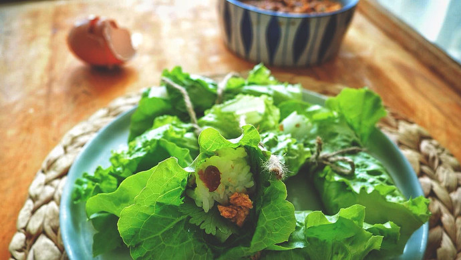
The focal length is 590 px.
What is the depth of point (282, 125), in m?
0.330
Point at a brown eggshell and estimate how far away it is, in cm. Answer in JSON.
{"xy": [101, 42], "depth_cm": 47.0}
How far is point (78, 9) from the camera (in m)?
0.619
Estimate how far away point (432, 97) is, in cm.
47.7
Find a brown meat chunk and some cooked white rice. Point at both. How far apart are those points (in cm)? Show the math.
Brown meat chunk: pixel (236, 209), depth ≈ 26.6 cm
Cooked white rice: pixel (228, 177), depth ≈ 26.5 cm
Difference across the image ≈ 1.5 cm
Depth difference = 26.6 - 26.5 = 0.1 cm
Straight-line distance = √(difference across the image² + depth difference²) = √(1.5² + 0.1²) = 1.5 cm
